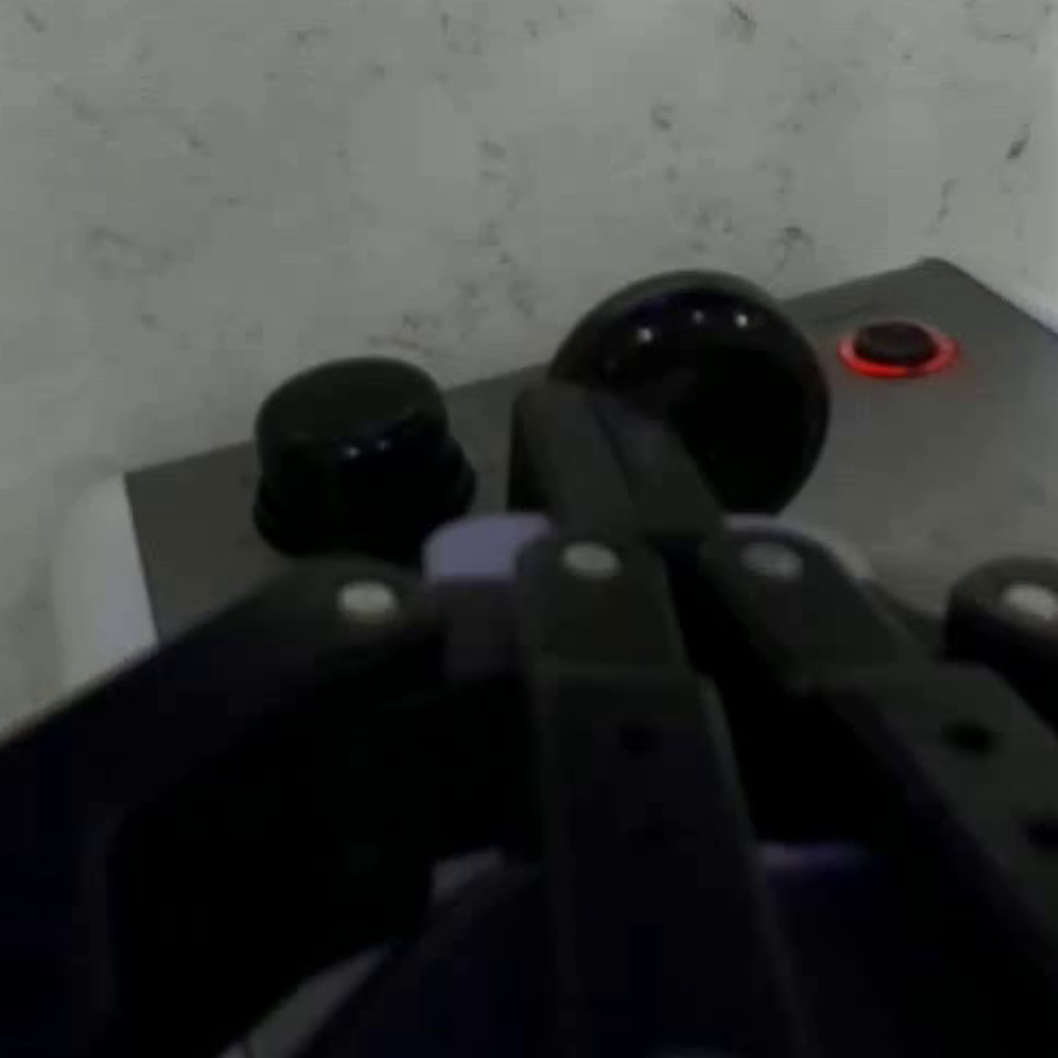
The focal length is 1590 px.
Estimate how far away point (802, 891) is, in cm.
9.2
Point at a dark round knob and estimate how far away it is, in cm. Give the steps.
Position in the image: (361, 459)
Opposite edges: (259, 461), (468, 461)
Apparent size = 468 - 259 = 209 px
True size ≈ 2.7 cm
Depth = focal length * true size / apparent size = 1590 * 2.7 / 209 = 20.5 cm
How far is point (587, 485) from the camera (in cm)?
14.3
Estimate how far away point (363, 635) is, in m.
0.116
